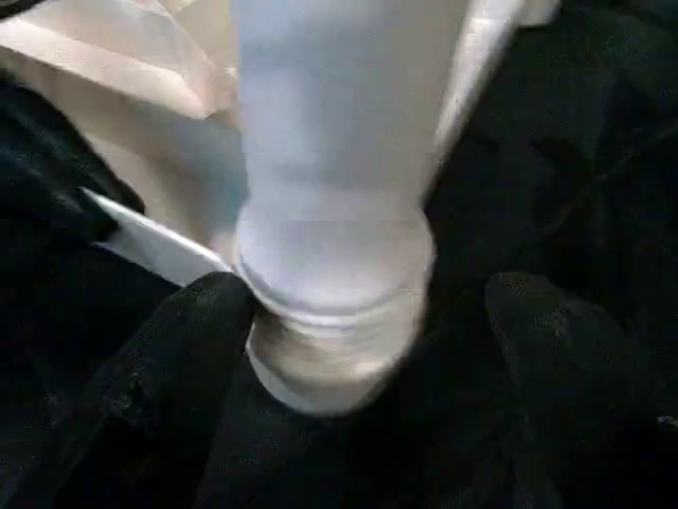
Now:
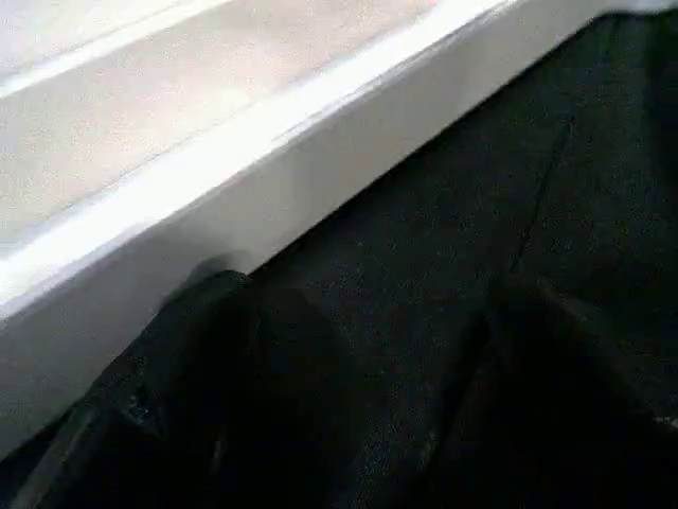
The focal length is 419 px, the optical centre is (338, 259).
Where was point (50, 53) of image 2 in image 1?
[201, 87]
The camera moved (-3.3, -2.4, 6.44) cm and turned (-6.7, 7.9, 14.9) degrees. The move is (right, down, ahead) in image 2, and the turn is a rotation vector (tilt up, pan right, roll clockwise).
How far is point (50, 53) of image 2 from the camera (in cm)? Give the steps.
In image 1: (201, 87)
Lens distortion: small
With the camera's turn undone = (201, 87) rotated by (6.7, -7.9, -14.9) degrees = (72, 68)
Parallax in x = 72 − 50 = 22 px
Pixels from centre = 72 − 338 = -266 px
Depth = (focal length × move right − pixels from centre × move ahead) ÷ parallax = (419 × (-3.3) − (-266) × 6.44) ÷ 22 = (-1382.7 − (-1713.04)) ÷ 22 = 330.34 ÷ 22 = 15.0 cm
